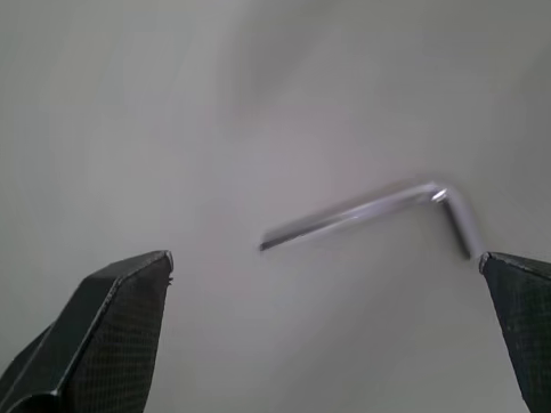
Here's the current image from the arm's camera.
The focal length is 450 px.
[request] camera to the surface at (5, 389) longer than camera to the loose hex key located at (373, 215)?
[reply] no
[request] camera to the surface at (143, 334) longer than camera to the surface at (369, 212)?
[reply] no
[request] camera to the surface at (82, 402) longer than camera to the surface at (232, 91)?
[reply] no
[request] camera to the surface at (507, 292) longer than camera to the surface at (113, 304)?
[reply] yes
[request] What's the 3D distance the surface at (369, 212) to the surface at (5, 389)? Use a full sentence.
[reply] The surface at (5, 389) lies at a distance from the surface at (369, 212) of about 4.5 inches.
